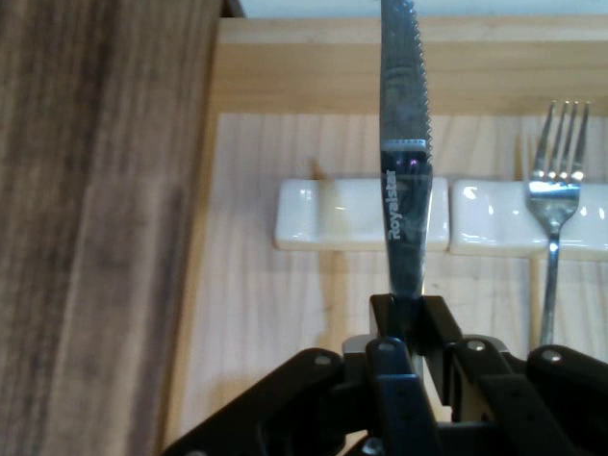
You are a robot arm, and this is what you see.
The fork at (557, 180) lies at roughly 0.335 metres from the camera.
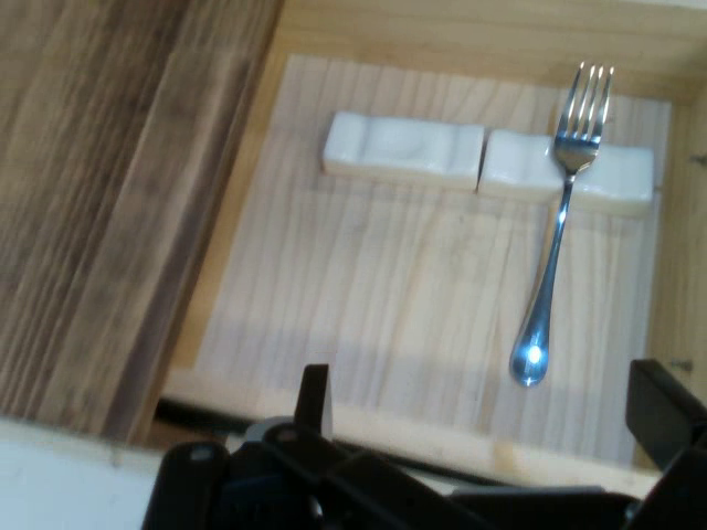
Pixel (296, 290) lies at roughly 0.442 metres from the camera.
